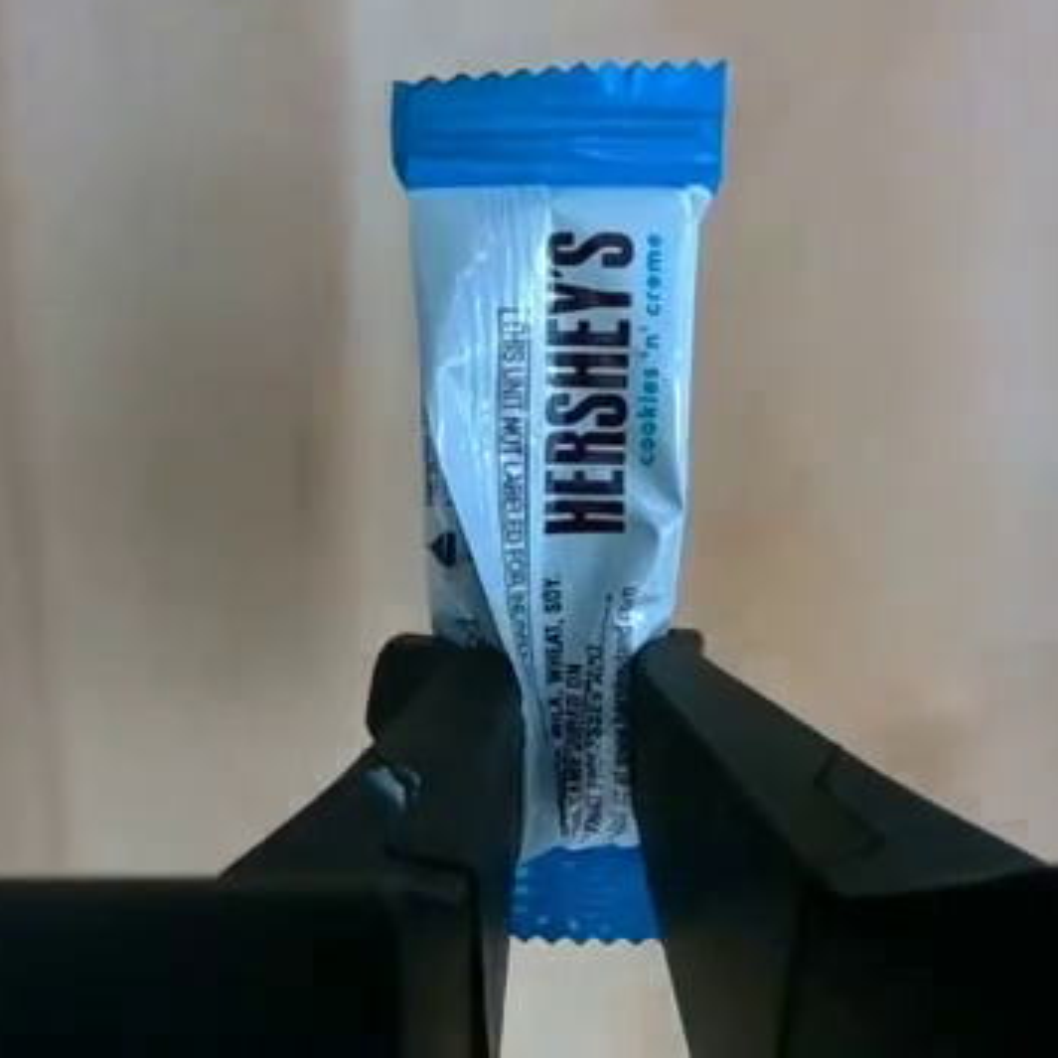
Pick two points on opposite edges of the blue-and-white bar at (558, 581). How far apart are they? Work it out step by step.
Actual size ≈ 8.4 cm
Endpoints: (558, 67), (558, 940)
Size in the image = 940 − 67 = 873 px
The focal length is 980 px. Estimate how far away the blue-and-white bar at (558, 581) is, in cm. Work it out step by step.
Depth = focal length × actual size / size in the image = 980 × 8.4 / 873 = 9.4 cm
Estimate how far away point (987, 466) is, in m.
0.139
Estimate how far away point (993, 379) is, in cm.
13.7
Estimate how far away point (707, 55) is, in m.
0.128
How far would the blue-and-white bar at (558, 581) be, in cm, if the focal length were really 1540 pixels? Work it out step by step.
Depth = focal length × actual size / size in the image = 1540 × 8.4 / 873 = 14.8 cm
